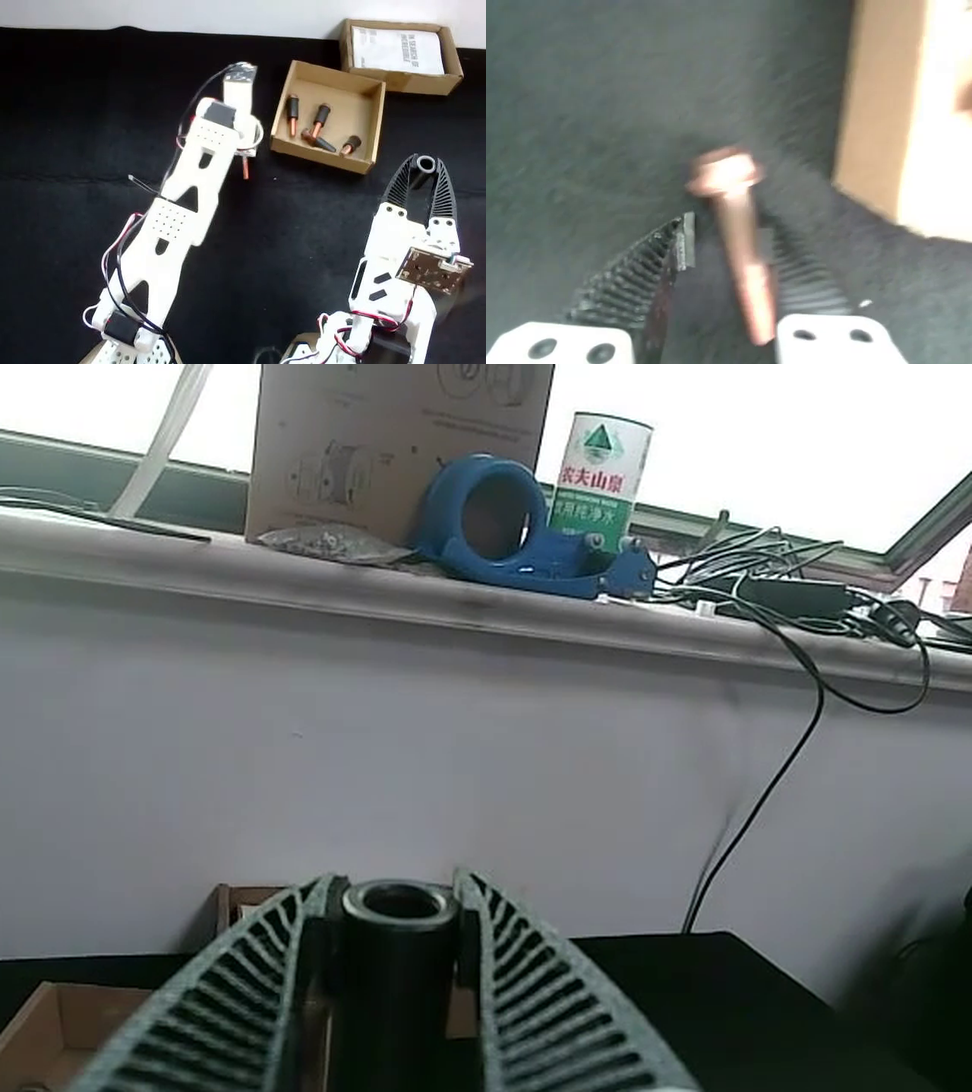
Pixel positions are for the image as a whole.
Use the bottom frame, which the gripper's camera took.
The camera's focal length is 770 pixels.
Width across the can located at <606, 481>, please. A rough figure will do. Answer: About 6 cm.
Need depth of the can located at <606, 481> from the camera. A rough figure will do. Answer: About 53 cm.
